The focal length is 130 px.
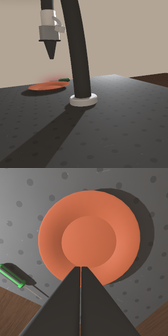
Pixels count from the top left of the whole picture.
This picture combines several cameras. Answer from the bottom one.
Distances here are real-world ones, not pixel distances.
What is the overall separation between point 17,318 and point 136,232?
1.744 m

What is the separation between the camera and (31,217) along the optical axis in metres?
0.240

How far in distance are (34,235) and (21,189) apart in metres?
0.082

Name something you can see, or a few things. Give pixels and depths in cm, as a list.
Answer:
- plate [89,236]: 25.3 cm
- screwdriver [13,277]: 26.7 cm

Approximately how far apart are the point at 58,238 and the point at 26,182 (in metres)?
0.107

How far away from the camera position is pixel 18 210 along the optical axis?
234 millimetres

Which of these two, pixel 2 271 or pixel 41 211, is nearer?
pixel 41 211

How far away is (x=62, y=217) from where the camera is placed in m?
0.231

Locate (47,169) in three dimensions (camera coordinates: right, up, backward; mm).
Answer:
(-59, 135, -212)

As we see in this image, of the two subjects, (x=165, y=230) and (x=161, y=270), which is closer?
(x=165, y=230)

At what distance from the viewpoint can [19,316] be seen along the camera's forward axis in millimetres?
1499

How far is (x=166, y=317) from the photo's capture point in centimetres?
159.6

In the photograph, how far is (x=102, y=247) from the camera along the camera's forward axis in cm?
26.4

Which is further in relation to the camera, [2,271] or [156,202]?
[2,271]

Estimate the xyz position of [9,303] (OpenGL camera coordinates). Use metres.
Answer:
(-0.821, -0.565, -1.419)

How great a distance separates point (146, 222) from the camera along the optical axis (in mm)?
251

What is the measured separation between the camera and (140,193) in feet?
0.758

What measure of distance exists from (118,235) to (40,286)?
0.685 ft
